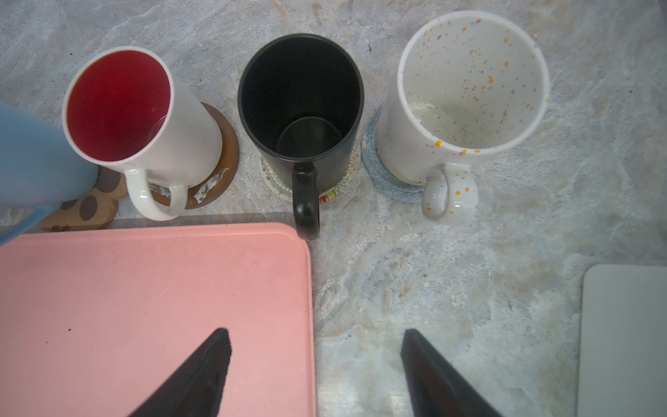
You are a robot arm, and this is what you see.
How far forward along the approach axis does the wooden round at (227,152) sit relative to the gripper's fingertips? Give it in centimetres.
18.5
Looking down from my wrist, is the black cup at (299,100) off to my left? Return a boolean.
True
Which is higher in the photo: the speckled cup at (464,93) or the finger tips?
The speckled cup at (464,93)
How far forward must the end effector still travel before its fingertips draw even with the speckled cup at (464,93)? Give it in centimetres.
16.0
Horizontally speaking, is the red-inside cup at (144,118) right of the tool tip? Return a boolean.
False
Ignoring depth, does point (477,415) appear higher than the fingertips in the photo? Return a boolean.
False
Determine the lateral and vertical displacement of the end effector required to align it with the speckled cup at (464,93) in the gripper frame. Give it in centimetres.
right by 12.4 / up by 8.1
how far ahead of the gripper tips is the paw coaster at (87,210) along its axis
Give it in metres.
0.165
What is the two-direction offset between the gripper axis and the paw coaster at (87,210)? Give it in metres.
left by 0.257 / down by 0.028
